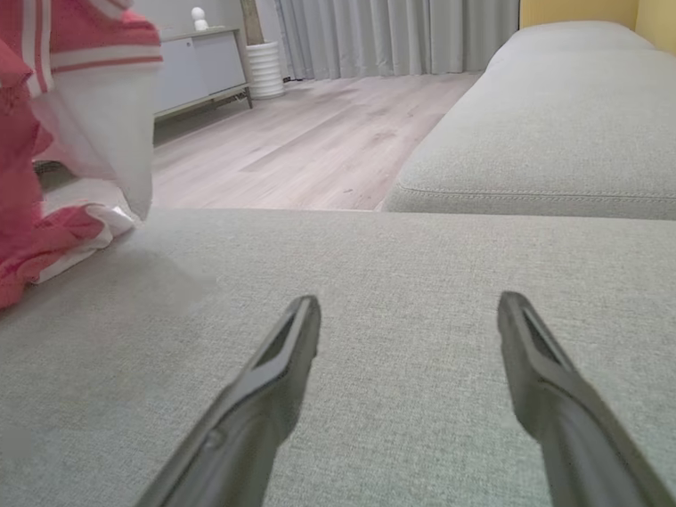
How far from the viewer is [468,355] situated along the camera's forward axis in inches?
8.26

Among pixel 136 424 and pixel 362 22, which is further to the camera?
pixel 362 22

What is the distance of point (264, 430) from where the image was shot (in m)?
0.078

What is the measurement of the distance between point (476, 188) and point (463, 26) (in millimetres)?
3244

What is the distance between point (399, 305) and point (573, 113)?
539 millimetres

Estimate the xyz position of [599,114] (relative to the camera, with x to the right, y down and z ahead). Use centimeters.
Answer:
(38.2, -20.5, 60.1)

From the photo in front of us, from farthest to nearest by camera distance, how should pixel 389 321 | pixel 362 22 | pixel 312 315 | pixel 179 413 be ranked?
pixel 362 22 → pixel 389 321 → pixel 179 413 → pixel 312 315

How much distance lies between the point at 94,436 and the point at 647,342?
0.271 meters

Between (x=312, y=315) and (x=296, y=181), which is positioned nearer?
(x=312, y=315)

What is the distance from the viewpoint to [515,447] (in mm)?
162

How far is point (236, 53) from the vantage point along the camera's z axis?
9.579 ft

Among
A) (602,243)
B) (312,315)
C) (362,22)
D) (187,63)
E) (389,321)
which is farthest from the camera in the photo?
(362,22)

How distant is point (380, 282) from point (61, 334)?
0.208 metres

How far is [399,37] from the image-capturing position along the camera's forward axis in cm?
345.0

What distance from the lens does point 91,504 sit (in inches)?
7.41

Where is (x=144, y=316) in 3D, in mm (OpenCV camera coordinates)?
(-124, 41, 303)

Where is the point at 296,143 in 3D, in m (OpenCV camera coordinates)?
(-0.191, -0.522, 2.153)

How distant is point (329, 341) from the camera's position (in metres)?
0.241

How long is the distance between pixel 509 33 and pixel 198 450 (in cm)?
368.6

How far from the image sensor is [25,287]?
376mm

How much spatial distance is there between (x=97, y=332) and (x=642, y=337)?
318 millimetres

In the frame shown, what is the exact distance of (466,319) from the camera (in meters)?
0.233

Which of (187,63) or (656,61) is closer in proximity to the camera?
(656,61)
